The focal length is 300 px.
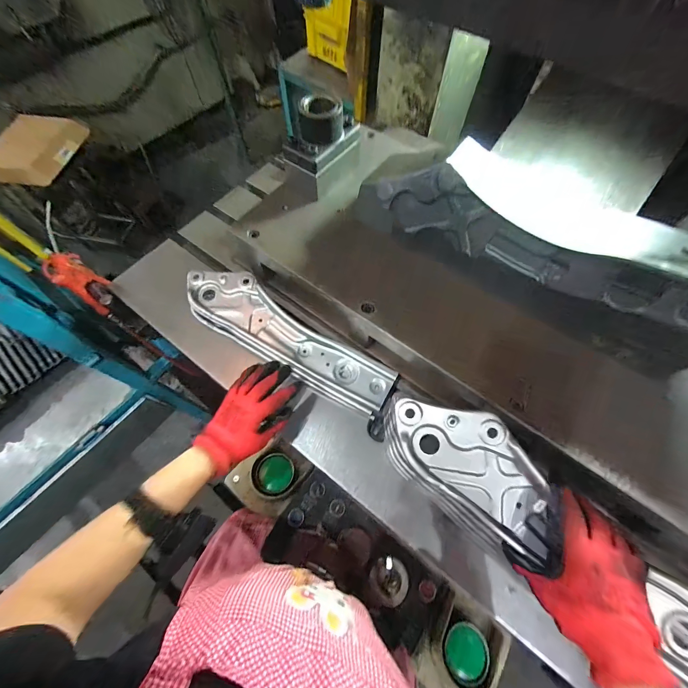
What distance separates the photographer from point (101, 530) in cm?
31.3

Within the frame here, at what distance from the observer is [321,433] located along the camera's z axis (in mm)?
517

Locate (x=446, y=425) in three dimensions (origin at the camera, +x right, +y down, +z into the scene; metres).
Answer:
(0.128, 0.103, 0.380)

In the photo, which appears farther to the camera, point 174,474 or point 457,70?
point 457,70

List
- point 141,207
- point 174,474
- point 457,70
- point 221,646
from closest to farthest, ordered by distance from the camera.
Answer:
1. point 221,646
2. point 174,474
3. point 457,70
4. point 141,207

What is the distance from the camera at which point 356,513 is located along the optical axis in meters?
0.57

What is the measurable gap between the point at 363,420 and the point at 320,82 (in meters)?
1.49

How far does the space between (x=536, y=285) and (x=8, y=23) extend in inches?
95.64

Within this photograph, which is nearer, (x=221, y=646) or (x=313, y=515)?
(x=221, y=646)

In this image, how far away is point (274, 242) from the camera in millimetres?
552

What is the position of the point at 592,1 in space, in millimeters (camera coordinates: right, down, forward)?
(598, -825, 730)

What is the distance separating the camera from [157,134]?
188.8cm

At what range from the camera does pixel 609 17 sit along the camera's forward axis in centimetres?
72.9

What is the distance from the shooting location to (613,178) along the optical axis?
0.87 m

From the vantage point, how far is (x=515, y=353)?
0.46 meters

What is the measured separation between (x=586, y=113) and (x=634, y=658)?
46.01 inches

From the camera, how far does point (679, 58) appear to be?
27.56 inches

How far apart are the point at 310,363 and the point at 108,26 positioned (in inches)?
89.66

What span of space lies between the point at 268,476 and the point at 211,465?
0.742 feet

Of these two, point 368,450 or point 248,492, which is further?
point 248,492

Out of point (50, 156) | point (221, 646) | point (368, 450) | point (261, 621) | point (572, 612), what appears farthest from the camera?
point (50, 156)

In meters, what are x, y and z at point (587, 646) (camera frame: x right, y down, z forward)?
(0.215, 0.266, 0.267)

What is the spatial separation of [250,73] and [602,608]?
9.294ft
